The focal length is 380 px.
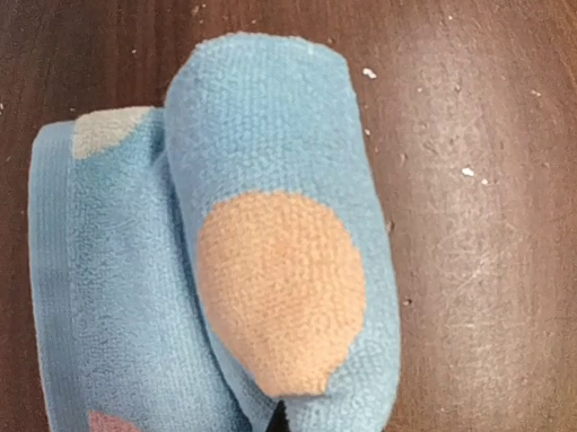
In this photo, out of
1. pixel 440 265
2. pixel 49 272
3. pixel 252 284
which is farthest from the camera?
pixel 440 265

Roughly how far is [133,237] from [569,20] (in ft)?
0.68

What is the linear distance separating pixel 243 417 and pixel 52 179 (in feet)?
0.29

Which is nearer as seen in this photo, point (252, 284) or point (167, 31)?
point (252, 284)

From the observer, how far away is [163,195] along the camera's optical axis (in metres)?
0.10

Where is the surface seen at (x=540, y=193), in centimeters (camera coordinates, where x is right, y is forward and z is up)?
(9.4, 12.0, 0.9)

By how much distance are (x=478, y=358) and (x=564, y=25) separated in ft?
0.52

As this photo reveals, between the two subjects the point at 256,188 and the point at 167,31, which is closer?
the point at 256,188

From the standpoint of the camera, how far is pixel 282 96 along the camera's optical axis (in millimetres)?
76

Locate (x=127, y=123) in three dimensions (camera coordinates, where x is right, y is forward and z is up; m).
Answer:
(-0.049, 0.107, 0.028)

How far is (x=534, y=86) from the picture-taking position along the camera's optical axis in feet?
0.42

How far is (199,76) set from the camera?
0.254ft

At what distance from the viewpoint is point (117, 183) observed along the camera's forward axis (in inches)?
4.02

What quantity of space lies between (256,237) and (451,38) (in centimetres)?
12.0

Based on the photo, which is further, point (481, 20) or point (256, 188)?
point (481, 20)

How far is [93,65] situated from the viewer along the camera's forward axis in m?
0.14

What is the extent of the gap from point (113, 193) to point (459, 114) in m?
0.12

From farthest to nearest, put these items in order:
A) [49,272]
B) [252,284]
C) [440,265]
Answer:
[440,265], [49,272], [252,284]

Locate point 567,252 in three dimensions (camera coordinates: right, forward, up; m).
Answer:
(0.105, 0.116, -0.014)

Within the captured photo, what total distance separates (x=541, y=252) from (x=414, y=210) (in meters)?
0.05

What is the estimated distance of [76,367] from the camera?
9.5 cm

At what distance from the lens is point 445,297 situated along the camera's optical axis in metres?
0.12

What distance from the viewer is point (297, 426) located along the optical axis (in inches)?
2.52
